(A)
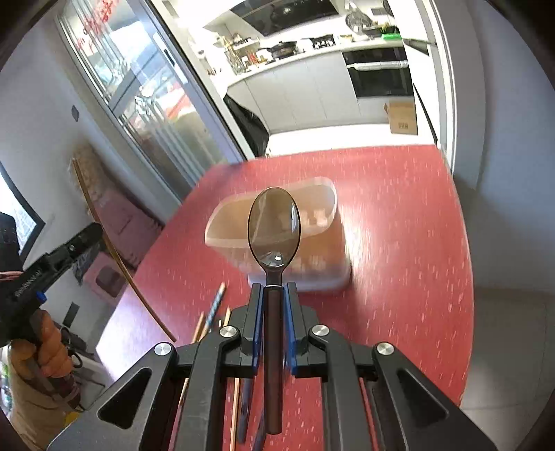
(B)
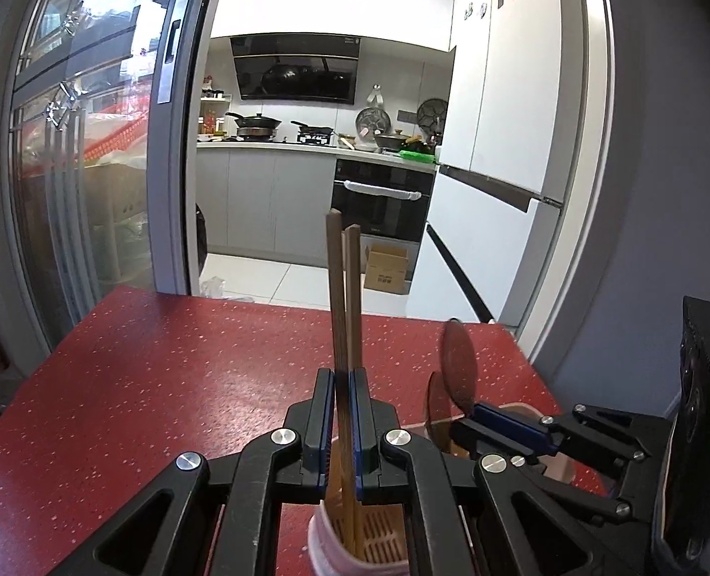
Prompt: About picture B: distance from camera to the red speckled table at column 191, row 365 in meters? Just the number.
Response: 0.342

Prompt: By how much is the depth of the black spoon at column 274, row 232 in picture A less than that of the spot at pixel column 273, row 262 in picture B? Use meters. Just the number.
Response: 1.887

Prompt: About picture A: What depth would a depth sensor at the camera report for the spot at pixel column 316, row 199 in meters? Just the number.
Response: 0.249

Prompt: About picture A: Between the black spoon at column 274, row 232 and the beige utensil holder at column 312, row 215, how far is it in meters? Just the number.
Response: 0.139

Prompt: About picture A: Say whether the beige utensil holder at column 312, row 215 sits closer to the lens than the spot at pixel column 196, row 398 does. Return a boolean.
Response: false

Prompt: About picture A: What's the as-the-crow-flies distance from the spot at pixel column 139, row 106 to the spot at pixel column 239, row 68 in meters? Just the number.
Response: 1.803

